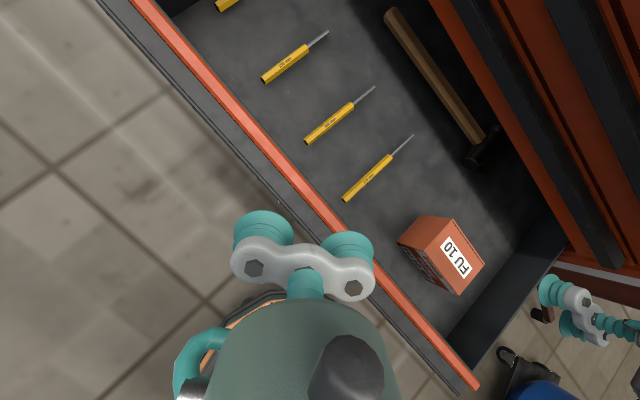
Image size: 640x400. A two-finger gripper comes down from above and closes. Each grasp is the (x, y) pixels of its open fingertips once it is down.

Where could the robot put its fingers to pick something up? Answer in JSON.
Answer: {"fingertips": [[334, 104], [347, 123]]}

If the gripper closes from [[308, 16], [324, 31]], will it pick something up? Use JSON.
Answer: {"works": false, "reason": "finger_hits_object"}

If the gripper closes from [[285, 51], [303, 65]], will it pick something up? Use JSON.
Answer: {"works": true}

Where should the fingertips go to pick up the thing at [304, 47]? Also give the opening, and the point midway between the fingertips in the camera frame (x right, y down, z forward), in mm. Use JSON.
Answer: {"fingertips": [[283, 47], [299, 70]], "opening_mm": 38, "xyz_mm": [-42, -206, 338]}

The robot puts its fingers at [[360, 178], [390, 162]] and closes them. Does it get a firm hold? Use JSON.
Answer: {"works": false, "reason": "too_narrow"}

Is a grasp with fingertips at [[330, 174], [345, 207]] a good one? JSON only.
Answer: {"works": false, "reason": "slips"}

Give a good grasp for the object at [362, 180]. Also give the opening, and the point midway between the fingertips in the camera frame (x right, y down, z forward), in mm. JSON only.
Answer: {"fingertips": [[367, 161], [379, 182]], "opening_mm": 40, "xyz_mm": [88, -46, 380]}

